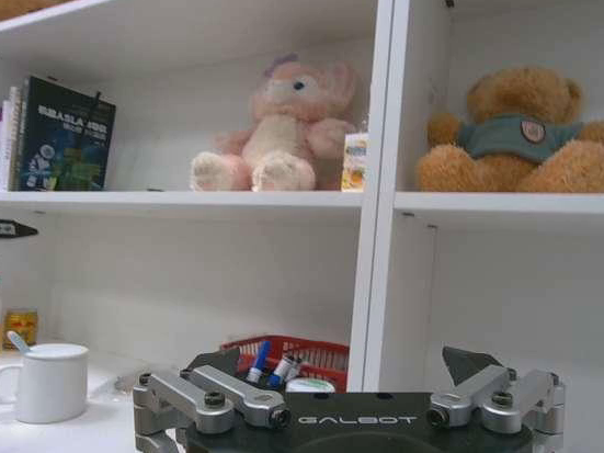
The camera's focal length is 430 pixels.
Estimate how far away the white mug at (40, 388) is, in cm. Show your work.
Physical size ≈ 11.1 cm
Edges: (40, 344), (40, 423)
Size in the image = 423 - 344 = 79 px
Depth = focal length * physical size / size in the image = 430 * 11.1 / 79 = 60.4 cm
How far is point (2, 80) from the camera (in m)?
1.000
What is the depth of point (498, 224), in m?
0.550
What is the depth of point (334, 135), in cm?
65.1
